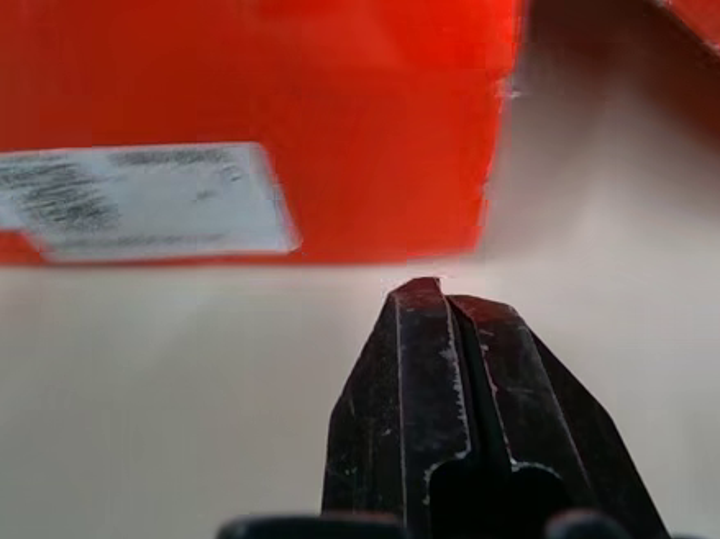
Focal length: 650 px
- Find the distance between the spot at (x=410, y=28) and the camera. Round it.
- Depth: 10 centimetres.
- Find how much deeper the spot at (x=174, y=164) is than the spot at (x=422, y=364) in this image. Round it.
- Estimated 5 centimetres.
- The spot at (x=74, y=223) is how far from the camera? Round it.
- It's roughly 13 centimetres from the lens.
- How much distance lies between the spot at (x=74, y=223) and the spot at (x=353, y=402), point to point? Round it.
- Approximately 9 centimetres.
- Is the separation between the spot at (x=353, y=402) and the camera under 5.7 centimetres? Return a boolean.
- False
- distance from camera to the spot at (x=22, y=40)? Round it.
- I'd estimate 10 centimetres.
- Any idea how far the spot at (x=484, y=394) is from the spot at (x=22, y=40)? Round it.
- approx 8 centimetres
